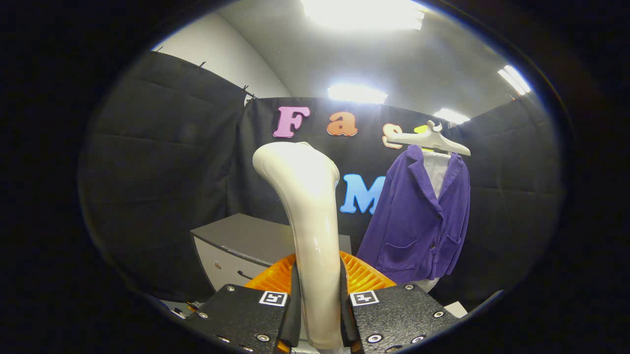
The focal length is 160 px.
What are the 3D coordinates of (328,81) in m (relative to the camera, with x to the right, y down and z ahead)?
(0.161, -2.024, 2.272)

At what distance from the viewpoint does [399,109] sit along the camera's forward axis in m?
1.11

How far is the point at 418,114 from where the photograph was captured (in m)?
1.09

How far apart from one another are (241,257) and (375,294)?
400mm

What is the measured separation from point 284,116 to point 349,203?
87.5 centimetres

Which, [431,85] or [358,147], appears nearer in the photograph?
[358,147]

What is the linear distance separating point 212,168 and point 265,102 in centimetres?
72.5

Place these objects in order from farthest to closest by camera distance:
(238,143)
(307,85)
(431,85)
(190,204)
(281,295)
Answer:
(307,85)
(431,85)
(238,143)
(190,204)
(281,295)

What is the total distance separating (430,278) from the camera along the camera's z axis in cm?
38.7

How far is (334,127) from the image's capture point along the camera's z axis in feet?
3.69

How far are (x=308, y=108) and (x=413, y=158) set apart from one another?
0.95 metres

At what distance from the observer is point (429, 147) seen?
19.74 inches

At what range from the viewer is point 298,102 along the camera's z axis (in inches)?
44.42

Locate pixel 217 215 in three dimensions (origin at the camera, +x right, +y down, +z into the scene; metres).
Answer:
(-0.686, 0.245, 0.913)

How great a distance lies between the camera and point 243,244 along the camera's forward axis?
1.341ft

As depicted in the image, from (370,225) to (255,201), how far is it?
2.580 ft

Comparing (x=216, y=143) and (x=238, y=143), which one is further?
(x=238, y=143)

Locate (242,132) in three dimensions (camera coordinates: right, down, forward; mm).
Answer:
(-560, -426, 1029)

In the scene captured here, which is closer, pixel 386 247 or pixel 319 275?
pixel 319 275

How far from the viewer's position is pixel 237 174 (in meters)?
1.02

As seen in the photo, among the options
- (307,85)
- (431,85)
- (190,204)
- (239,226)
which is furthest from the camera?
(307,85)

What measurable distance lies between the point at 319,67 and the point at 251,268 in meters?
2.70

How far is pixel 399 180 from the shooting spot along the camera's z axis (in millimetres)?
496
